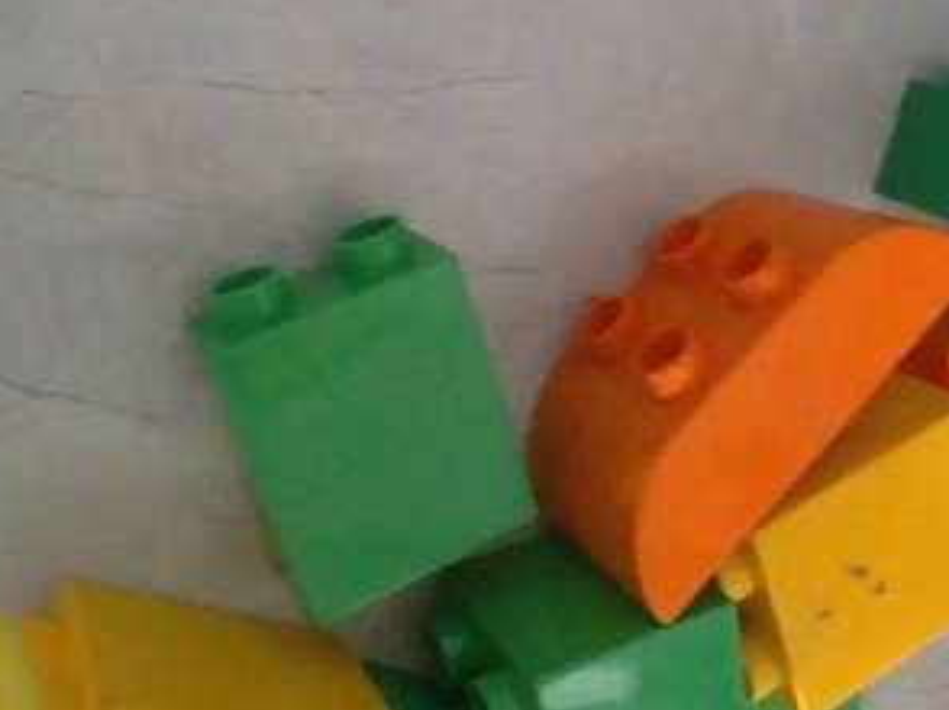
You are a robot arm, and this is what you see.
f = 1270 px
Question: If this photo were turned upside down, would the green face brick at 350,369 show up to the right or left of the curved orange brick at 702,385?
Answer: Right.

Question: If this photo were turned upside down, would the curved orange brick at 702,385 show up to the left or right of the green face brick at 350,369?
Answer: Left.

